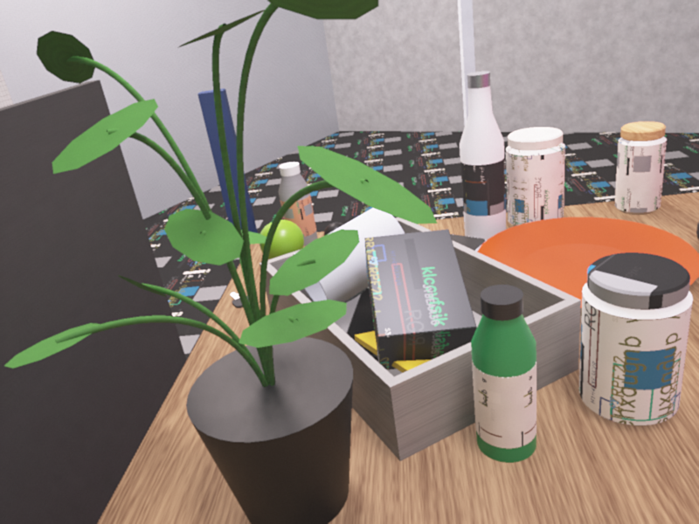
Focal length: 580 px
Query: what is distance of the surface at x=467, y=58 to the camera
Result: 181.8cm
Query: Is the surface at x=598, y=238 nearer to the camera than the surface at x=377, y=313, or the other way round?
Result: the surface at x=377, y=313
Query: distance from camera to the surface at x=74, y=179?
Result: 79.3cm
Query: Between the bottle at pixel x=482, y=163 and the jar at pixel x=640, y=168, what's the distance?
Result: 22.9cm
